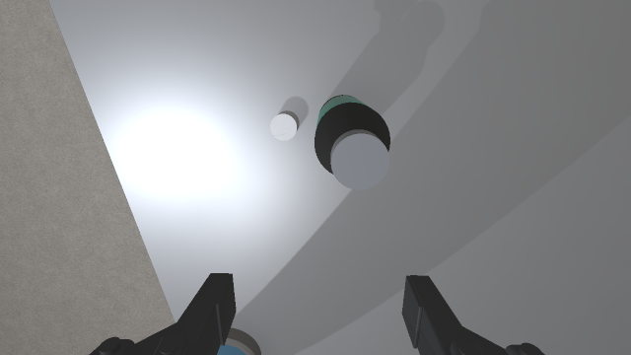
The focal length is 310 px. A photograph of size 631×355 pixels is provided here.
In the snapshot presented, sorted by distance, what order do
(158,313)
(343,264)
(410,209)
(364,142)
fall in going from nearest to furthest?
(364,142)
(410,209)
(343,264)
(158,313)

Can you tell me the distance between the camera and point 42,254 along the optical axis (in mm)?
1353

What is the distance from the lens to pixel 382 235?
1.154 feet

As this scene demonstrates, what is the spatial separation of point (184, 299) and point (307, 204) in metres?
0.205

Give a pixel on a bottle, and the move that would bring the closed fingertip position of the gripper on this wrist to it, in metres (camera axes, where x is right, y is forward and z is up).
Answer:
(355, 147), offset (0.019, 0.044, 0.057)

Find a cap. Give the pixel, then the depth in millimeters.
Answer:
(284,125), 287 millimeters

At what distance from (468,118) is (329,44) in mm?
157

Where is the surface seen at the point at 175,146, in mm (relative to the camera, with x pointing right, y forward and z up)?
(-150, 327, 33)

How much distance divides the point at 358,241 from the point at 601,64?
0.960 feet

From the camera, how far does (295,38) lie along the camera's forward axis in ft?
0.954

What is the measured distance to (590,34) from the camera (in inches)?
11.09

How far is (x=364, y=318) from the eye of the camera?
0.389 meters

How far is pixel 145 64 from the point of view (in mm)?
302

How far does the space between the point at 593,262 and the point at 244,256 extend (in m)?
0.407

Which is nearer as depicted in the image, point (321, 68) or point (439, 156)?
point (321, 68)

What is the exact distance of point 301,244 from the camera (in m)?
0.359

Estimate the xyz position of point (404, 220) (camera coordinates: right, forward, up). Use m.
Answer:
(0.101, 0.345, -0.048)

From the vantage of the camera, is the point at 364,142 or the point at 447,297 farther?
the point at 447,297

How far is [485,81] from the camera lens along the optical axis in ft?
0.974
